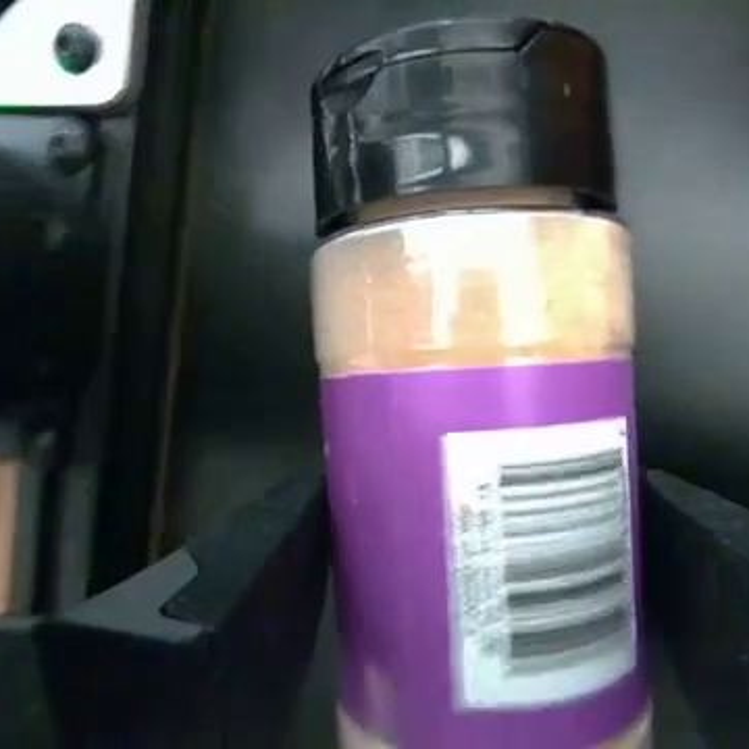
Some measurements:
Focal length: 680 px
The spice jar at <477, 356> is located 0.035 metres from the end effector's fingertips.
